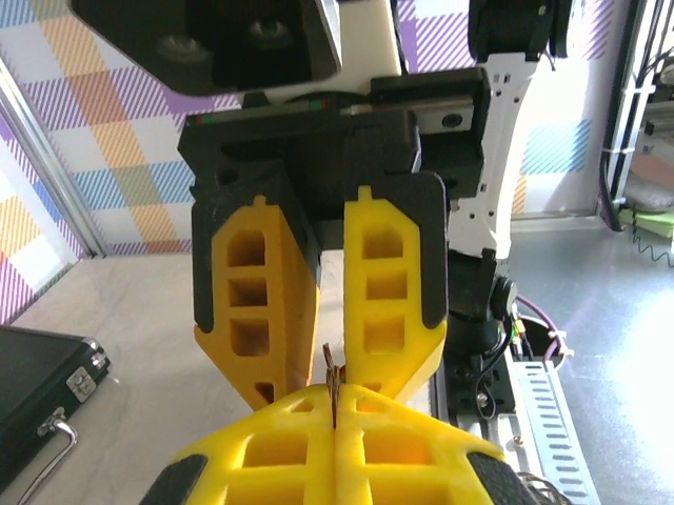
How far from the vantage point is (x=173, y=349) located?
1.957ft

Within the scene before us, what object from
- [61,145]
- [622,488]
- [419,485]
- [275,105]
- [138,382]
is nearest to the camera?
[419,485]

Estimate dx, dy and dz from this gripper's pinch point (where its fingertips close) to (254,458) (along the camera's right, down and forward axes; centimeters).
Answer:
(-1.4, 0.0, -2.1)

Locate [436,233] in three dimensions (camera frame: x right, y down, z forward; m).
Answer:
(0.027, -0.005, 0.105)

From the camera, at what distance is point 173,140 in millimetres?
776

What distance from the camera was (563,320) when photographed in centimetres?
52.5

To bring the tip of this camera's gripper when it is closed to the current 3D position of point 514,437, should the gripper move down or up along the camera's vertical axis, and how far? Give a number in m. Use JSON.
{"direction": "down", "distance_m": 0.148}

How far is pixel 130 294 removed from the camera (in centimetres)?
73.4

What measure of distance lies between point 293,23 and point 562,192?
756 mm

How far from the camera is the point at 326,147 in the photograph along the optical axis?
121mm

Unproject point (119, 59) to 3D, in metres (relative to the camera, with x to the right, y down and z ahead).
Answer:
(-0.364, -0.335, 0.703)

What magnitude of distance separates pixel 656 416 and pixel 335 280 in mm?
430

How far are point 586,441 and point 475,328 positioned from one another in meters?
0.145

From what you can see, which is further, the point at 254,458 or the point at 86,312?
the point at 86,312

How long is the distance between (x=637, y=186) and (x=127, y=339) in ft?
2.788

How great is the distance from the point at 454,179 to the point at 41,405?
1.784 feet

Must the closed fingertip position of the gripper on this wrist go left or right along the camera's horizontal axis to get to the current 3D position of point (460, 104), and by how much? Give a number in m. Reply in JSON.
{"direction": "right", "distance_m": 0.037}

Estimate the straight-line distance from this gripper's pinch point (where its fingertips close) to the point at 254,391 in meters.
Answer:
0.025

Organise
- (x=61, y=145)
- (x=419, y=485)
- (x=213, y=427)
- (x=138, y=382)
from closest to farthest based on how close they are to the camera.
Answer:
(x=419, y=485), (x=213, y=427), (x=138, y=382), (x=61, y=145)

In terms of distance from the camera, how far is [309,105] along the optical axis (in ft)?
0.409

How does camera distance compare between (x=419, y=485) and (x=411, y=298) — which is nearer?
(x=419, y=485)

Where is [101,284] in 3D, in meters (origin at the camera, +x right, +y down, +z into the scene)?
(-0.434, 0.058, 0.777)

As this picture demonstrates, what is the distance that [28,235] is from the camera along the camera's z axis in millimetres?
798

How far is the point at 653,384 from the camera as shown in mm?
434

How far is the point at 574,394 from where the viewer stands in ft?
1.444

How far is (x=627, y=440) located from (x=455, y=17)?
0.555 m

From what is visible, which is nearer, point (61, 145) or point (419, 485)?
point (419, 485)
